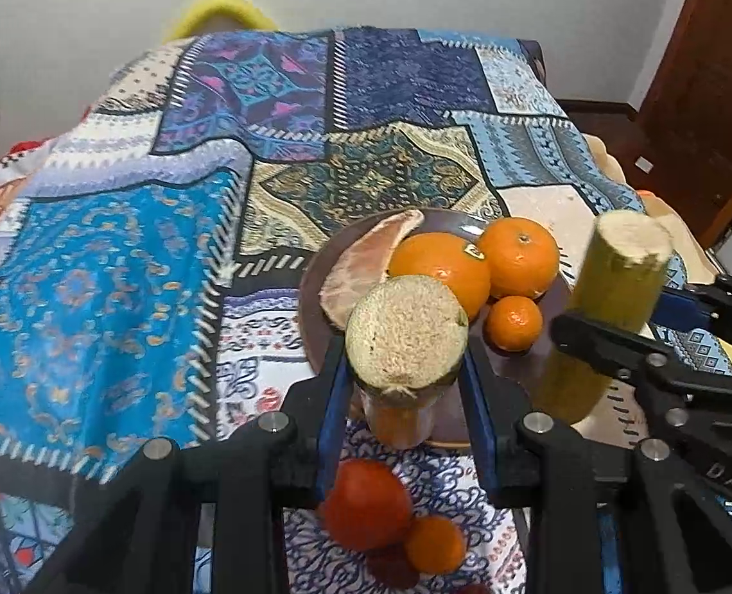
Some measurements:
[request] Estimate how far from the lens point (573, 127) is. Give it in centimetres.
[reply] 44.0 centimetres
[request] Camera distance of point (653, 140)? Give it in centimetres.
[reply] 160.7 centimetres
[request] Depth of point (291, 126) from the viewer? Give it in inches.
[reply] 15.7 inches
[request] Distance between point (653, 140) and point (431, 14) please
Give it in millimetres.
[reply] 1458 millimetres
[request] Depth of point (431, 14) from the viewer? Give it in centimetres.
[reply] 110.2 centimetres
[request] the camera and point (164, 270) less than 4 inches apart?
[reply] No
